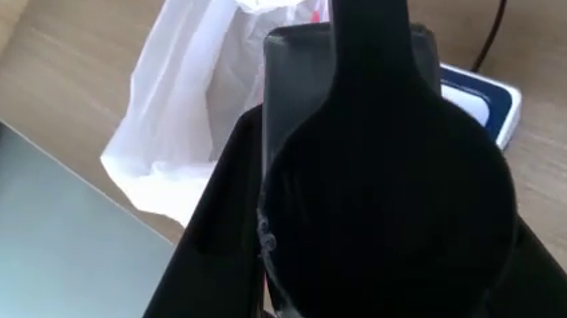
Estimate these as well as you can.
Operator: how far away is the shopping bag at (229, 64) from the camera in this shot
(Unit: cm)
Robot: 46.5cm
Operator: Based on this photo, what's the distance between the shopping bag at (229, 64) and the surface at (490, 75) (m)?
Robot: 0.257m
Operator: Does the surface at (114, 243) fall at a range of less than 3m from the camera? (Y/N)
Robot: Y
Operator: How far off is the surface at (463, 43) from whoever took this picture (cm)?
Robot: 39.3cm
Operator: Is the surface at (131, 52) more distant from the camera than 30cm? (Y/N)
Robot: Y
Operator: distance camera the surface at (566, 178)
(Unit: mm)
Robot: 340mm
